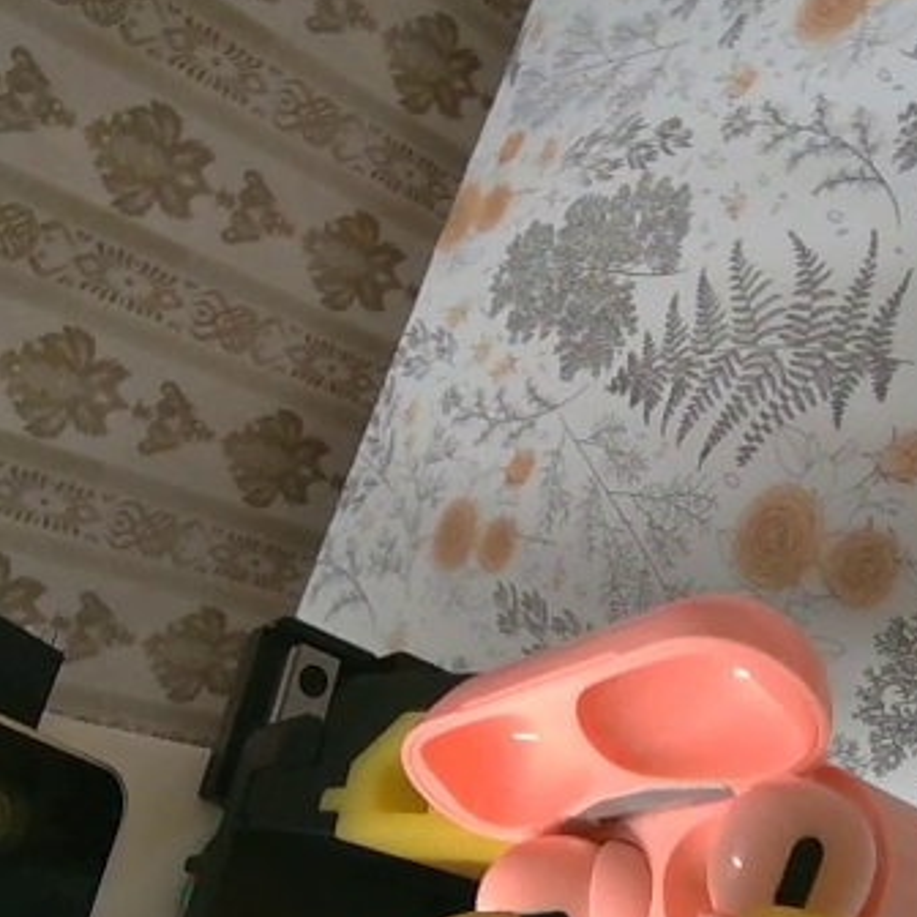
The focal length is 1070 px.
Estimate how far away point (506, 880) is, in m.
0.12
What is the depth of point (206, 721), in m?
0.73
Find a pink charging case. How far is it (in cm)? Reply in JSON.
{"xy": [702, 694], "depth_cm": 11.2}
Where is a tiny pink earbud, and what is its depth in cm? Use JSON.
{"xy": [539, 880], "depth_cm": 12.5}
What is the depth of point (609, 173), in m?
0.54
